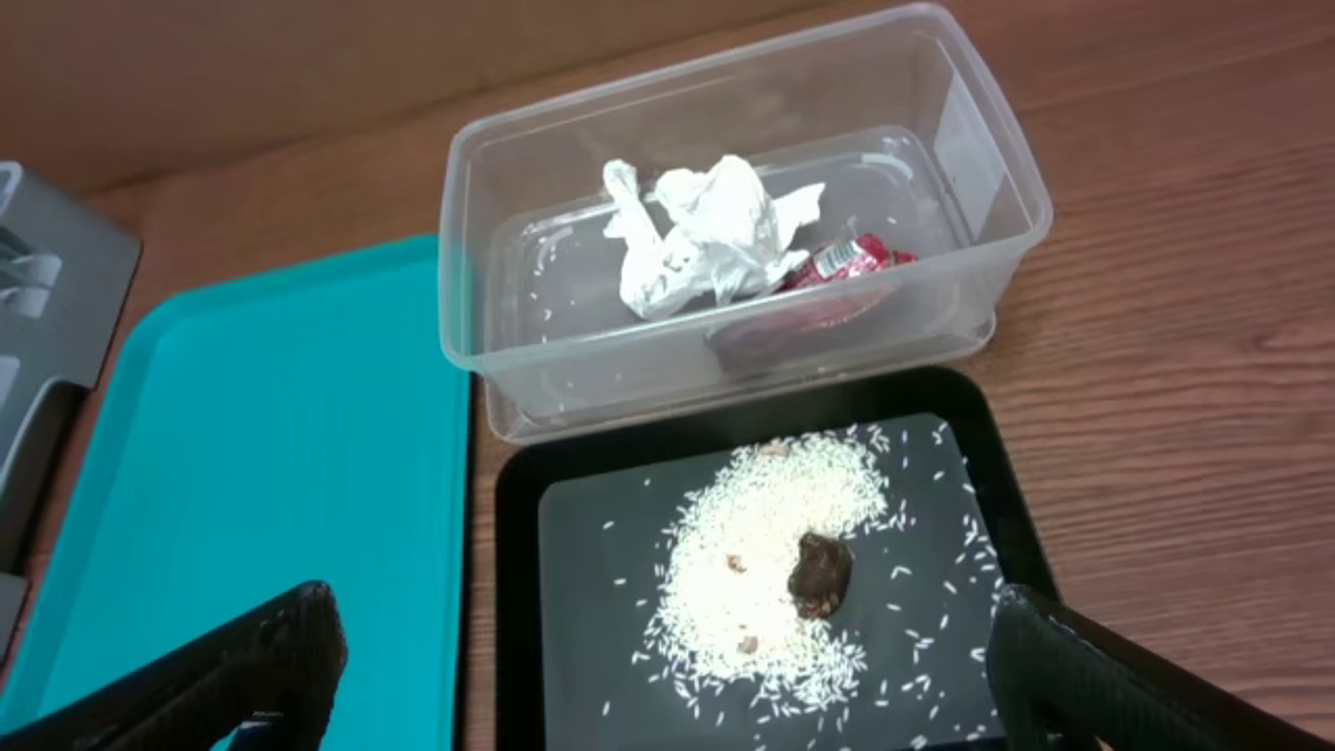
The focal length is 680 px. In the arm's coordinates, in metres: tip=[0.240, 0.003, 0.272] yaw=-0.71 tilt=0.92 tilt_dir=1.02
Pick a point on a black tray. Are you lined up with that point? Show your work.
Black tray: pixel (929, 393)
Spot straight below the gripper: (772, 692)
Gap right in the picture ≈ 0.097 m
Gap up in the picture ≈ 0.151 m
Picture right, in the arm's axes = (cos(yaw), sin(yaw)) = (cos(-0.71), sin(-0.71)) = (0.758, -0.652)
Picture up, in the arm's axes = (-sin(yaw), cos(yaw)) = (0.652, 0.758)
Move = gap right × picture right + gap up × picture up = 0.097 × (0.758, -0.652) + 0.151 × (0.652, 0.758) = (0.172, 0.051) m
Target = tip + move = (0.240, 0.003) + (0.172, 0.051) = (0.412, 0.054) m
Length of the move = √(0.172² + 0.051²) = 0.179 m
Lined up (within 0.02 m)? 0.179 ≥ 0.02, so no
